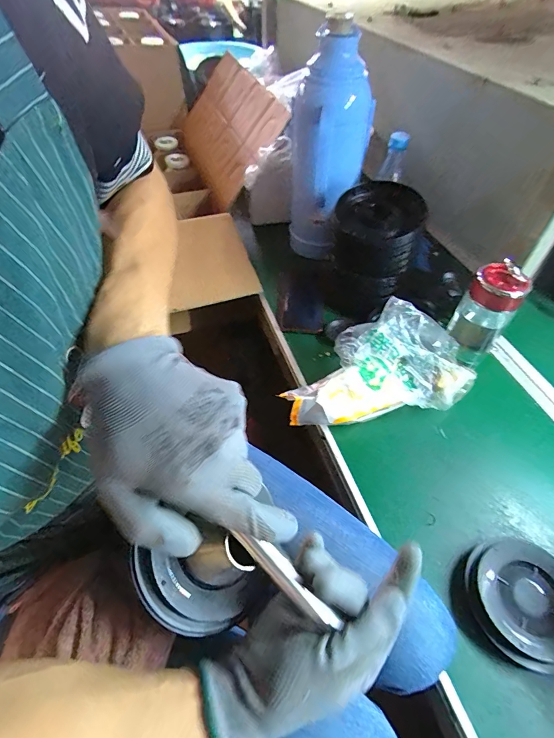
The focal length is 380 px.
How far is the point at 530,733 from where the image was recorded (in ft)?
1.200

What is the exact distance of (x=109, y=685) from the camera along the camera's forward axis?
24.0 centimetres

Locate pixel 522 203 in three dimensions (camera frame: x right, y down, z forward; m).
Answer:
(0.415, -0.279, 0.640)

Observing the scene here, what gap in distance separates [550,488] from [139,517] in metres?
0.533

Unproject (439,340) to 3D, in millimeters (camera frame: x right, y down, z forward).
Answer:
(243, -43, 568)

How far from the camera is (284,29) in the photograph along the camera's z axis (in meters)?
1.021

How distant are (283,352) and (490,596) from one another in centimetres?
42.1

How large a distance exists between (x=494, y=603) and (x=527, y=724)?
103mm

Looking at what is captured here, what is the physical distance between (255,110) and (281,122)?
5.02 inches

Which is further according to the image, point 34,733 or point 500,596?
point 500,596

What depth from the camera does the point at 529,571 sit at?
423mm

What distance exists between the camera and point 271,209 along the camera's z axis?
0.828 metres

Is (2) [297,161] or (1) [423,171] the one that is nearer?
(2) [297,161]

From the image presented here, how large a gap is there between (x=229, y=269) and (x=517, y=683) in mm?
701

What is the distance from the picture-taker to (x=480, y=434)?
1.792ft

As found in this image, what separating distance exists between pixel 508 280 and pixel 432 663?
0.455 m

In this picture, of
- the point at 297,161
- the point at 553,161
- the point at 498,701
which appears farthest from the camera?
the point at 297,161

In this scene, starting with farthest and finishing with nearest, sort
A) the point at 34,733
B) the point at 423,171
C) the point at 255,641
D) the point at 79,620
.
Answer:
the point at 423,171, the point at 79,620, the point at 255,641, the point at 34,733

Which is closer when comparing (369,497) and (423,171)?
(369,497)

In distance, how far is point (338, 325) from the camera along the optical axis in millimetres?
636

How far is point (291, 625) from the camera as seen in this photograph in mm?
279

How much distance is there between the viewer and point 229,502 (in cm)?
22.5

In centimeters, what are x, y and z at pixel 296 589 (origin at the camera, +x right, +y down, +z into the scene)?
(1.3, 15.0, 25.9)
